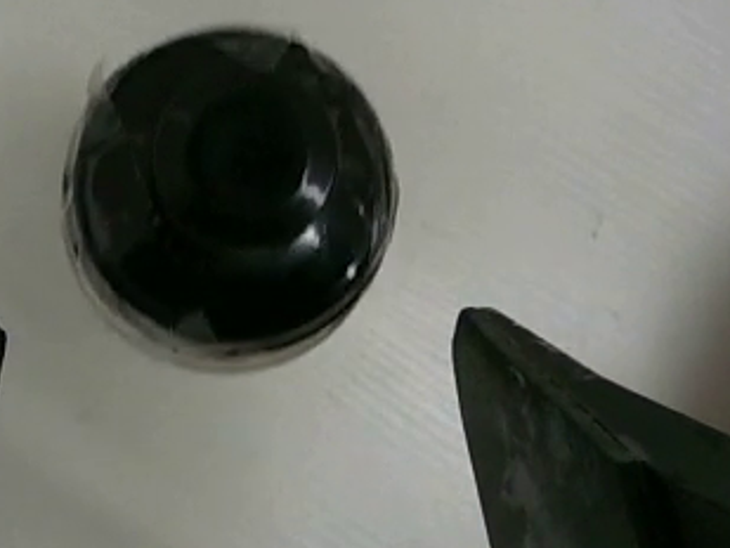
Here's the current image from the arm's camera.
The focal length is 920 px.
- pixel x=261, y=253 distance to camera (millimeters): 138
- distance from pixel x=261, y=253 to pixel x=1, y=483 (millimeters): 147
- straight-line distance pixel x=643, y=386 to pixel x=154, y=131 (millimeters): 192
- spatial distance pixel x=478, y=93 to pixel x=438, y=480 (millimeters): 113
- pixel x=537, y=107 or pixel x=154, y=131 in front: pixel x=154, y=131
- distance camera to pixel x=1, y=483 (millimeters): 243
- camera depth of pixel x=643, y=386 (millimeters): 281
